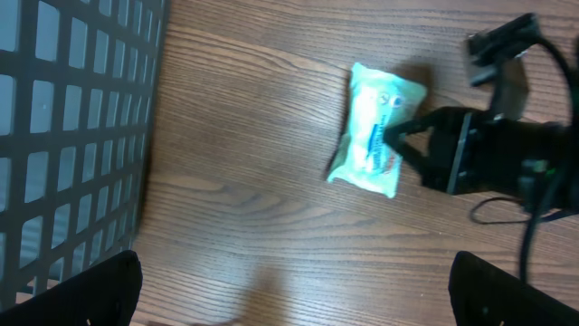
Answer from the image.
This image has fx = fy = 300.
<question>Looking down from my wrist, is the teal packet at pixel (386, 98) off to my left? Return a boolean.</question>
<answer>False</answer>
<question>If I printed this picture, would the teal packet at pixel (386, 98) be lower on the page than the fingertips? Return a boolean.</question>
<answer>False.</answer>
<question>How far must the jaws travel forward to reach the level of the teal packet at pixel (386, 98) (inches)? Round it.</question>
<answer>9 in more.</answer>
